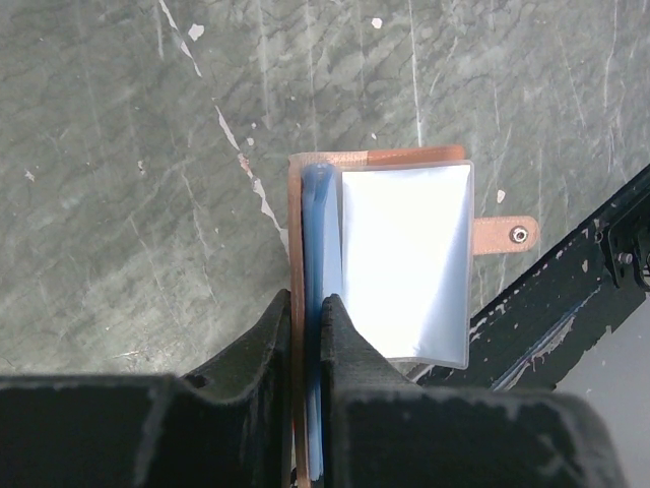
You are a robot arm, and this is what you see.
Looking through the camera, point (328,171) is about 150mm away.
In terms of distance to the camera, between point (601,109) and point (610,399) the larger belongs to point (610,399).
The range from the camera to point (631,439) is 488mm.
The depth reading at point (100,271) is 216mm.
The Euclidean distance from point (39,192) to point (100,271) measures 45mm.
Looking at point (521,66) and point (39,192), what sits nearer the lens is point (39,192).
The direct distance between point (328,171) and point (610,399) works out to 466mm.
